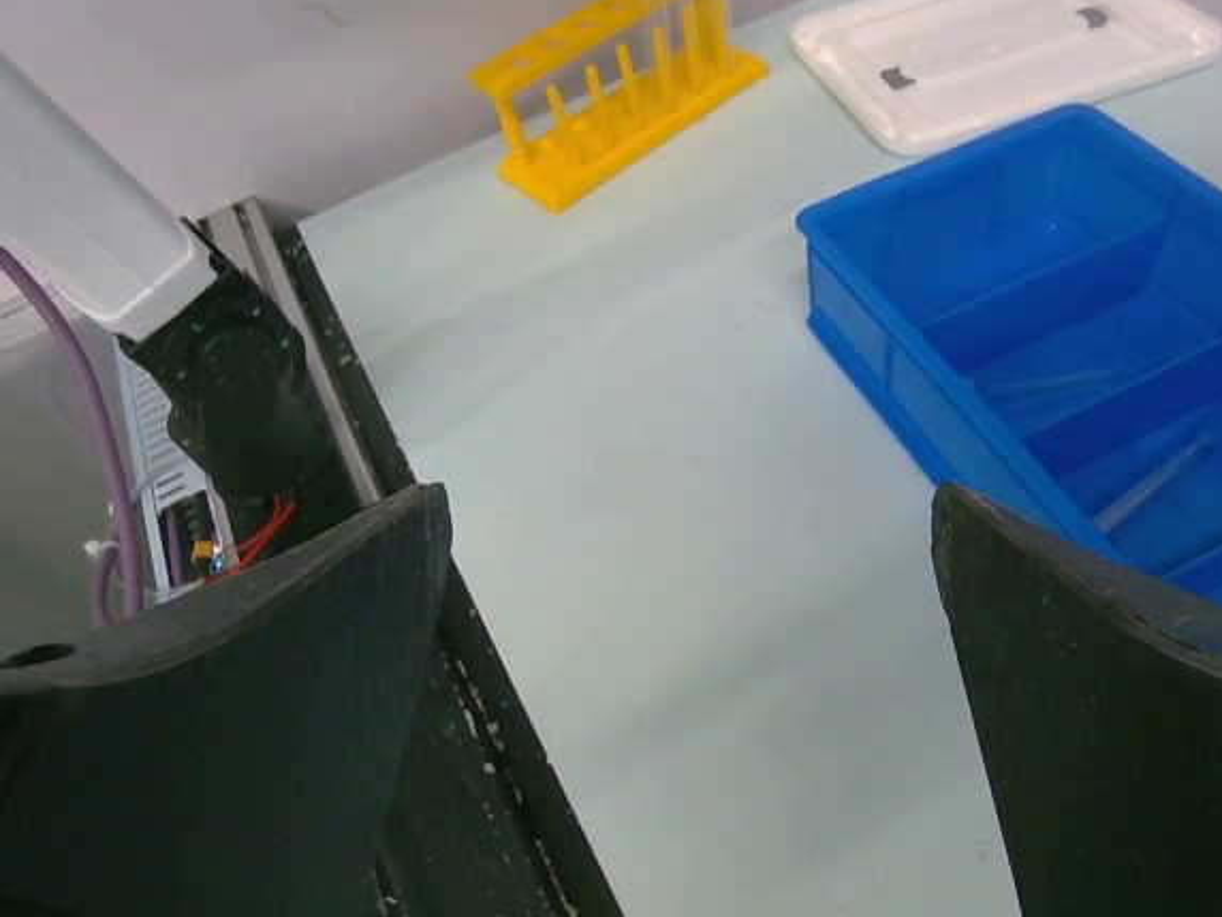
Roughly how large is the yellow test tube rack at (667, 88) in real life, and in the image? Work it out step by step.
Actual size ≈ 20.4 cm
Edges: (509, 144), (726, 22)
Size in pixels = √((726 − 509)² + (144 − 22)²) = 249 px
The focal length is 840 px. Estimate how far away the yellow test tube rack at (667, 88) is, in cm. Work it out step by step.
Distance from the camera = focal length × actual size / size in pixels = 840 × 20.4 / 249 = 68.8 cm
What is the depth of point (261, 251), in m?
0.644
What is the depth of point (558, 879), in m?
0.347
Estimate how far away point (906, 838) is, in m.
0.340
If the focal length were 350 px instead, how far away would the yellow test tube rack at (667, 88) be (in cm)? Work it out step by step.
Distance from the camera = focal length × actual size / size in pixels = 350 × 20.4 / 249 = 28.7 cm
